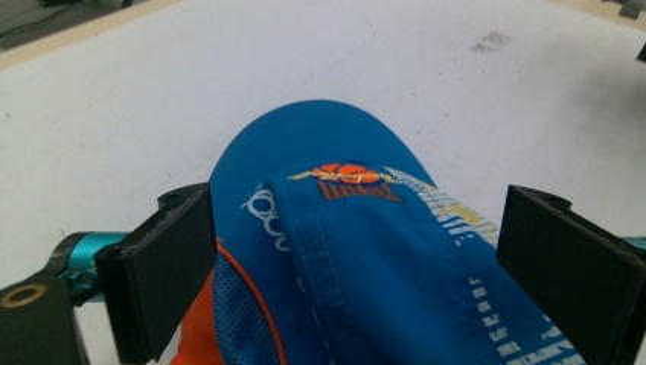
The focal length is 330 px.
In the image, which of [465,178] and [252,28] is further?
[252,28]

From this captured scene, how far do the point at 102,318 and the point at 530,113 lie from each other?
0.321 m

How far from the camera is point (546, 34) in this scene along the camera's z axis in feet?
1.126

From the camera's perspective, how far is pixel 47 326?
49 millimetres

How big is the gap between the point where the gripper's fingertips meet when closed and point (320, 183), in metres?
0.014

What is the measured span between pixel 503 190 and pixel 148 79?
0.289 metres

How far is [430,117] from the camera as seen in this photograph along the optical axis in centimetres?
25.8

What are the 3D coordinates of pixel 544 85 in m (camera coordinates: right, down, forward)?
(0.195, -0.085, 0.289)

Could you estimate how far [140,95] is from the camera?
0.266 metres

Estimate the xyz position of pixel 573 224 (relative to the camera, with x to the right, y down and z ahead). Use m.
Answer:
(0.053, 0.009, 0.069)

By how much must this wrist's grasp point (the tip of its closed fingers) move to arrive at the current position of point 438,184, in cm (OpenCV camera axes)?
(6.6, -0.6, 10.5)

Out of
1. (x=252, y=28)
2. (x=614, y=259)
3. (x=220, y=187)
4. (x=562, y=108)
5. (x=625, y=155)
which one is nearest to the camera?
(x=614, y=259)

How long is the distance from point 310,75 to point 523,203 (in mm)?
234

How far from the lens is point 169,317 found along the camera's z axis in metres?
0.069

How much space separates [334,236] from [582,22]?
42.7 centimetres

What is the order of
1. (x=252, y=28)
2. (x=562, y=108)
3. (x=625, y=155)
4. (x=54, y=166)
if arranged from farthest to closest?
(x=252, y=28), (x=562, y=108), (x=625, y=155), (x=54, y=166)

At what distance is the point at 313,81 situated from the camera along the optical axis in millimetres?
282

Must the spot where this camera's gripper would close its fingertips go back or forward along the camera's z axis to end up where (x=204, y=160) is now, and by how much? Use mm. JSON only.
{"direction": "forward", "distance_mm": 113}

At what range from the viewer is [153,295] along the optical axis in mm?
64

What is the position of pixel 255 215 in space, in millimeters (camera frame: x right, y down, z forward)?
(-24, 11, 115)

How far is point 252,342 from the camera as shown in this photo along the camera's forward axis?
0.097 m

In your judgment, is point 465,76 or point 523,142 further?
point 465,76

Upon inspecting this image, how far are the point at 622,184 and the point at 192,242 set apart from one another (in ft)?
0.903

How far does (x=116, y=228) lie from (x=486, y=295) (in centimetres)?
19.6

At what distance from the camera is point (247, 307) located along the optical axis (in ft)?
0.331

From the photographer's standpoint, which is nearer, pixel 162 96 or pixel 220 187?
pixel 220 187

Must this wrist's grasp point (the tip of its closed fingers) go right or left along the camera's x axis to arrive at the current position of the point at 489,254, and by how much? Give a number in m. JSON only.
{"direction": "right", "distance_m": 0.037}
